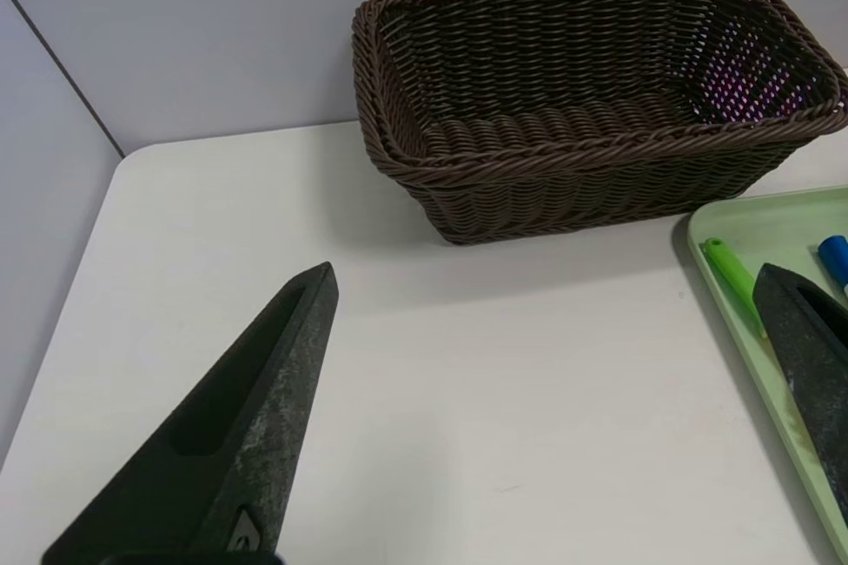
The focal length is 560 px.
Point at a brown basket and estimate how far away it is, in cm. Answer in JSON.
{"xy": [575, 106], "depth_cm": 47.8}
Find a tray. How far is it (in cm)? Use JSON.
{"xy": [772, 228], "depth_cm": 39.7}
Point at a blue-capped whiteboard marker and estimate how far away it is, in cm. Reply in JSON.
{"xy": [834, 252], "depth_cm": 36.7}
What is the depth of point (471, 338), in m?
0.355
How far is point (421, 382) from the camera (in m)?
0.338
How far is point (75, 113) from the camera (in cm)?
43.2
